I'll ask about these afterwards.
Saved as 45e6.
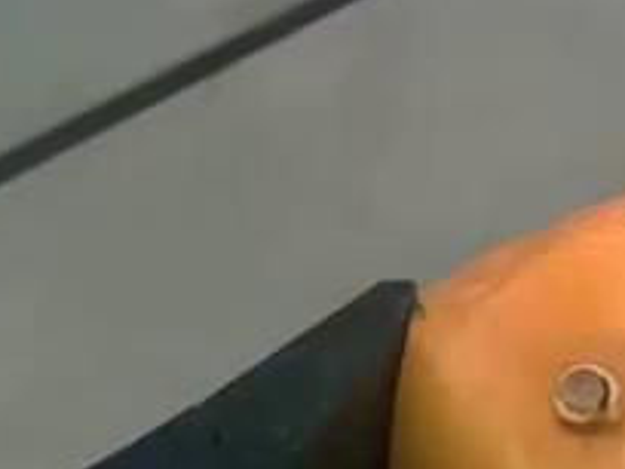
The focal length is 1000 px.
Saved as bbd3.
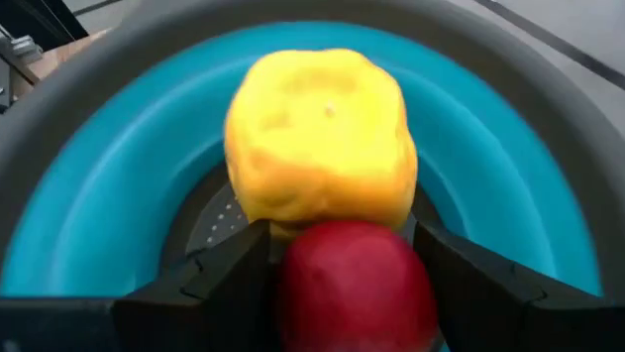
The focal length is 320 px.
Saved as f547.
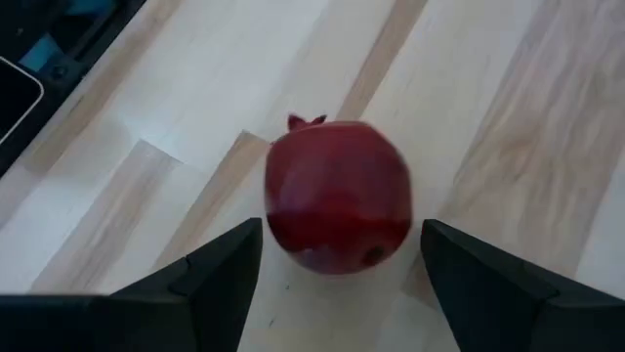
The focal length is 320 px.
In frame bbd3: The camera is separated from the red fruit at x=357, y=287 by eight centimetres.
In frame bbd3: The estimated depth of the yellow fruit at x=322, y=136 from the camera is ten centimetres.
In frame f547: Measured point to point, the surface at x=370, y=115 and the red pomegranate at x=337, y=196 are five centimetres apart.
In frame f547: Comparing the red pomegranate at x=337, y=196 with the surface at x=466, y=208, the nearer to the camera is the red pomegranate at x=337, y=196.
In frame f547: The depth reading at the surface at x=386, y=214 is nine centimetres.
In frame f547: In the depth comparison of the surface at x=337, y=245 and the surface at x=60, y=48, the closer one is the surface at x=337, y=245.
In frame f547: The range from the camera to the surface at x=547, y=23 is thirteen centimetres.
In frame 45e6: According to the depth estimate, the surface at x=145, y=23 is one hundred ninety-six centimetres from the camera.
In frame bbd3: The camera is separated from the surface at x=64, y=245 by eleven centimetres.
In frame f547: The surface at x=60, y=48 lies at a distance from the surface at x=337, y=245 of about eighteen centimetres.
